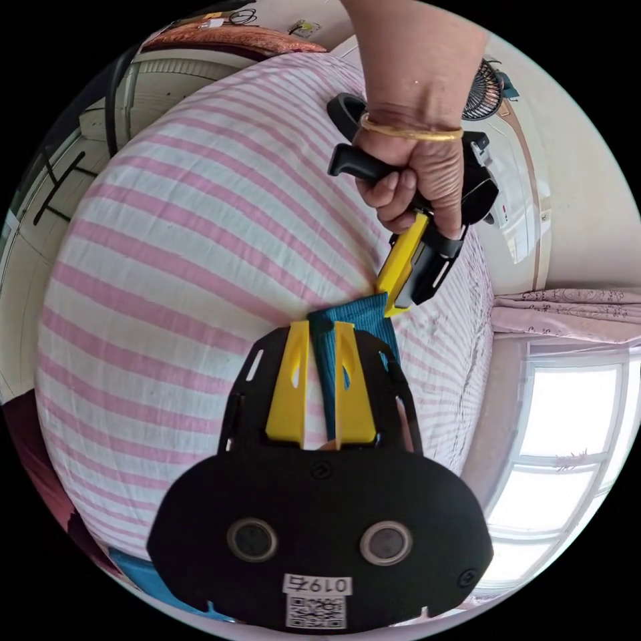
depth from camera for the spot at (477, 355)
78.2 centimeters
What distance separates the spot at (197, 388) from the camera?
12.0 centimeters
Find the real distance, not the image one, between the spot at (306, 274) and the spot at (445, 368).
47.4 centimeters
